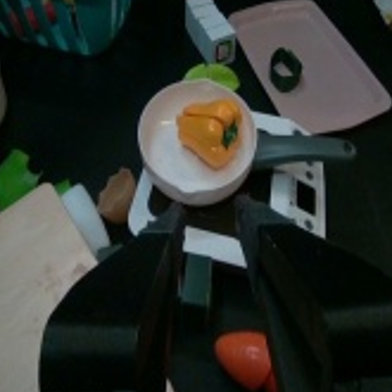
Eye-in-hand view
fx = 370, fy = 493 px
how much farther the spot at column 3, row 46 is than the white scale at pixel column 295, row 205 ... 17 centimetres
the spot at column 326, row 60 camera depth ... 51 centimetres
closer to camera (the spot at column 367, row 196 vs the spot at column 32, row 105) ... the spot at column 367, row 196
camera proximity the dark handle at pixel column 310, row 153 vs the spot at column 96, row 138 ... the dark handle at pixel column 310, row 153
